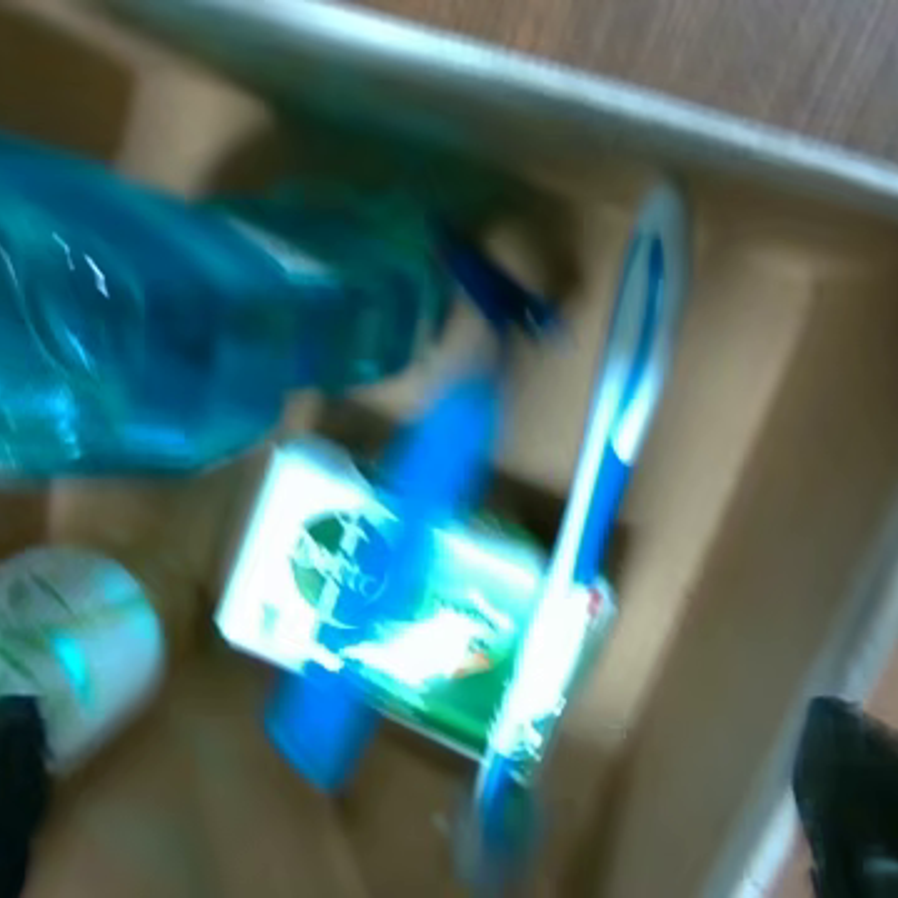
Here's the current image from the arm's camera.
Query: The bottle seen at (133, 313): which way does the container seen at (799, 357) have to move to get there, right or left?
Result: left
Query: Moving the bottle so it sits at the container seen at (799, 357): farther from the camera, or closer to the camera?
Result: farther
